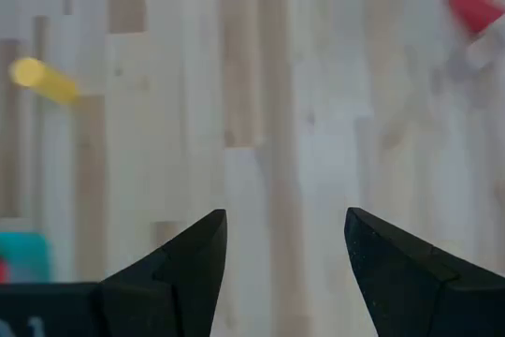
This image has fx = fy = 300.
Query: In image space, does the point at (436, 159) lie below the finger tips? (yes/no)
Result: no
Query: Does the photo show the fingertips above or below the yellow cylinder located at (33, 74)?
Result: below
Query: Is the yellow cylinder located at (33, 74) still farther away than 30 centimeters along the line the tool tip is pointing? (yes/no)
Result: no
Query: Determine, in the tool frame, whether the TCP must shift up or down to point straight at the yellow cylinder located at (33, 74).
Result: up
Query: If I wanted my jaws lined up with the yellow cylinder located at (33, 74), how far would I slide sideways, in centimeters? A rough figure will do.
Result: 23 left
